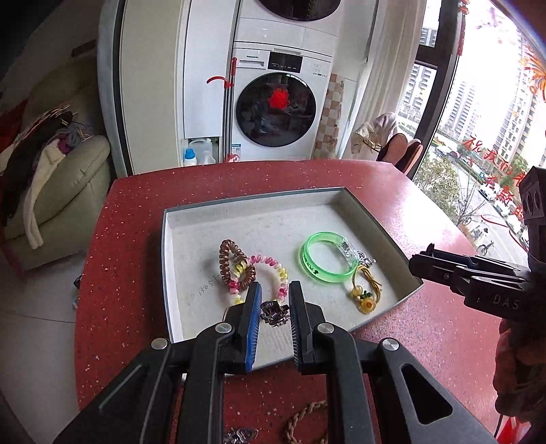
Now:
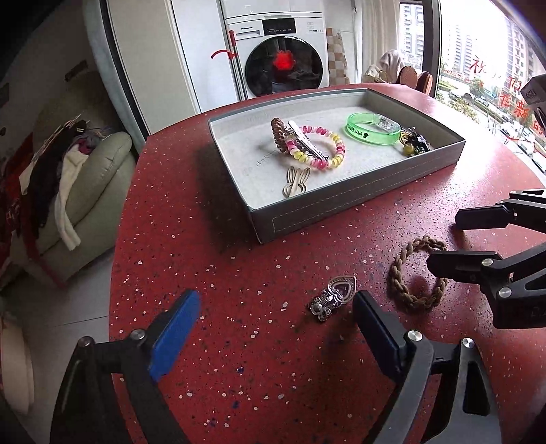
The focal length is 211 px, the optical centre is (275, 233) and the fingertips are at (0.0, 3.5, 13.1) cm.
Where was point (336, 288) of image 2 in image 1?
[240, 431]
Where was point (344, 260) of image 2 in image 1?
[253, 410]
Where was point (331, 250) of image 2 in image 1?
[244, 400]
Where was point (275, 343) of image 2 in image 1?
out of view
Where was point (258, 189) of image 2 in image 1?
[194, 329]
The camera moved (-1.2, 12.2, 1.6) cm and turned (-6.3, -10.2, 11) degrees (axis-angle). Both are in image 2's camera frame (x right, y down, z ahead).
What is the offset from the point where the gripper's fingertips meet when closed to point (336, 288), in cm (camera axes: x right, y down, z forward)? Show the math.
Match in image 1: (240, 431)
Lens distortion: too large to triangulate
Depth by eye ≈ 12.3 cm
Right of the camera ≈ 3.8 cm
Down from the camera ≈ 3.4 cm
Offset = (right, down, depth) - fingertips = (3.8, 3.4, 12.3) - (0.0, 3.5, 13.1) = (3.8, -0.1, -0.8) cm
If I closed now, would that point be between the fingertips? maybe
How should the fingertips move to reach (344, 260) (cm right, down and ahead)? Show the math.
Match in image 1: (253, 410)
Lens distortion: too large to triangulate
Depth by eye ≈ 13.9 cm
Right of the camera ≈ 4.8 cm
Down from the camera ≈ 1.8 cm
Offset = (right, down, depth) - fingertips = (4.8, 1.8, 13.9) - (0.0, 3.5, 13.1) = (4.8, -1.7, 0.8) cm
If I closed now, would that point be between the fingertips? maybe
